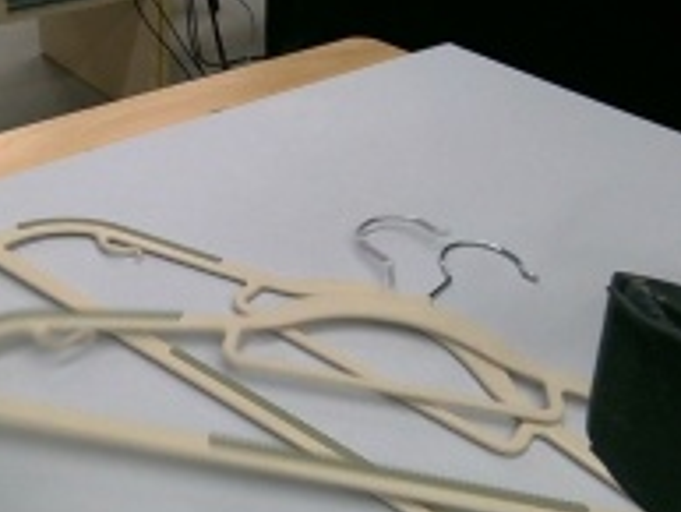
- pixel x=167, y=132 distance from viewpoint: 542 millimeters
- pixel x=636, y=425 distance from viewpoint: 94 millimeters
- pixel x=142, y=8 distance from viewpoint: 1712 millimeters
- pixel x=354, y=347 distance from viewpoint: 386 millimeters
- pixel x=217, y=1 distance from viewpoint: 2121 millimeters
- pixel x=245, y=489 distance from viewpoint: 303 millimeters
